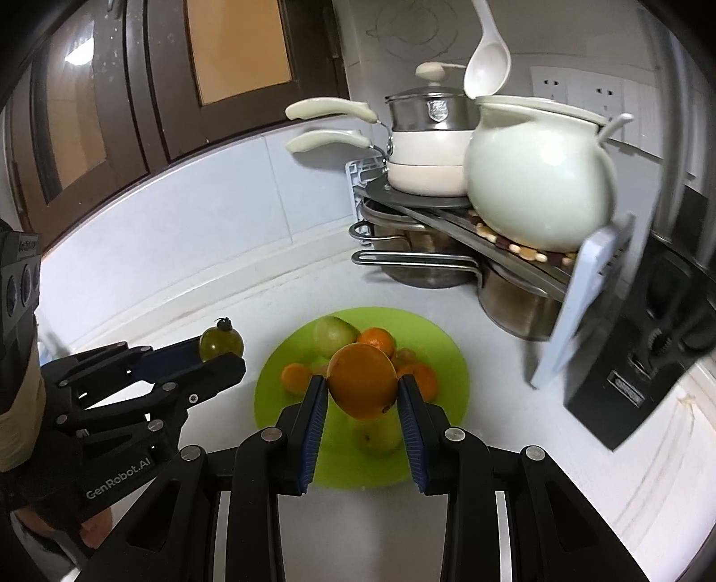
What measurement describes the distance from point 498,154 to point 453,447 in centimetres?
20.7

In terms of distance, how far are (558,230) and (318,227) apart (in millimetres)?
407

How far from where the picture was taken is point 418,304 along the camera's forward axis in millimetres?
379

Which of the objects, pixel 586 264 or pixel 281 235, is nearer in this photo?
pixel 586 264

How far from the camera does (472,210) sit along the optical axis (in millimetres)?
280

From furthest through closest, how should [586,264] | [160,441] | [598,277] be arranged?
[598,277] → [586,264] → [160,441]

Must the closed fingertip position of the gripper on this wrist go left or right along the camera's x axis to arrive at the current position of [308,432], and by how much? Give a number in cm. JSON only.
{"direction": "left", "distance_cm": 1.8}

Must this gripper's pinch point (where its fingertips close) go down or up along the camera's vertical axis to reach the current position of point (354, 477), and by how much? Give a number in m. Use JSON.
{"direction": "down", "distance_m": 0.102}

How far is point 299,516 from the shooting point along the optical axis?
0.602 feet

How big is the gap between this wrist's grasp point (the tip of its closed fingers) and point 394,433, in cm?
9.6

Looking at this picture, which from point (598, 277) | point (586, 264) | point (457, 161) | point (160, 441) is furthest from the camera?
point (457, 161)

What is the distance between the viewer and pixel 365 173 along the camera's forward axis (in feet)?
1.405

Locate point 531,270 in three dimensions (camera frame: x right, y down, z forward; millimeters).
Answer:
(139, -30, 194)

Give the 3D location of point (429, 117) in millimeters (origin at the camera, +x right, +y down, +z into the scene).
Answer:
(84, -233, 274)

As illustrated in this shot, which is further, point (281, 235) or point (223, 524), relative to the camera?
point (281, 235)

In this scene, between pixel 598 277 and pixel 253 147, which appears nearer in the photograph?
pixel 598 277

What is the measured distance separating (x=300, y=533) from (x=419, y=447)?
187 millimetres

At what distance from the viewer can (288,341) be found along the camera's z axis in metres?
0.327

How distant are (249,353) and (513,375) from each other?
1.080ft

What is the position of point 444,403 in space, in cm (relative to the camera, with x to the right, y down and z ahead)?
(7.8, 8.9, 24.0)

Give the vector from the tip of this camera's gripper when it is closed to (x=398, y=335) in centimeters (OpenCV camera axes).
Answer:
(4.3, -0.3, 19.2)

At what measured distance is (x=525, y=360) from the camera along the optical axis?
273 millimetres

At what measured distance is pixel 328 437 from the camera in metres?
0.240

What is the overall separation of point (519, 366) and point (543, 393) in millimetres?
44

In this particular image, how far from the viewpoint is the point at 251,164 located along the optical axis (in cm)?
37.8

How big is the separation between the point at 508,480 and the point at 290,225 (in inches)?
18.96

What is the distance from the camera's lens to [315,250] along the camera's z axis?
1.629 ft
